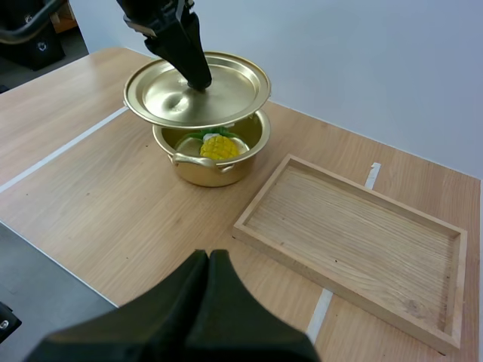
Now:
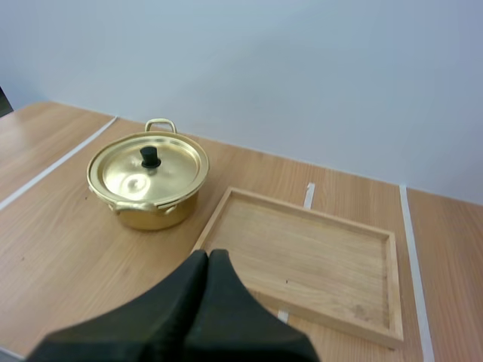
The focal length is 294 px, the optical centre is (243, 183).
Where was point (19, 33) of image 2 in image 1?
out of view
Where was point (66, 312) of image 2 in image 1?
[121, 249]
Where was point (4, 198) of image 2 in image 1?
[76, 136]
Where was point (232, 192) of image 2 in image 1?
[290, 160]
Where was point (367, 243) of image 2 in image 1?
[431, 237]
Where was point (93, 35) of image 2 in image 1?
out of view
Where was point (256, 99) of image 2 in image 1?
[331, 63]
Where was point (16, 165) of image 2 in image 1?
[89, 106]
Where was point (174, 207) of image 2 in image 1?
[232, 166]
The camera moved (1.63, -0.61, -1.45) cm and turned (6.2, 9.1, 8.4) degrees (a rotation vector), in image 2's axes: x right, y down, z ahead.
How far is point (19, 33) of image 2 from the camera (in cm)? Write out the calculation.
In image 1: out of view, so can't triangulate
Depth ≈ 59.2 cm
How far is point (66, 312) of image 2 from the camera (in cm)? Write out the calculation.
In image 1: (121, 249)
Lens distortion: small
Without the rotation = (121, 249) rotated by (-6.2, -9.1, -8.4) degrees = (71, 314)
Disparity in x = 71 - 66 = 5 px, too small to triangulate
Depth ≈ 33.0 cm
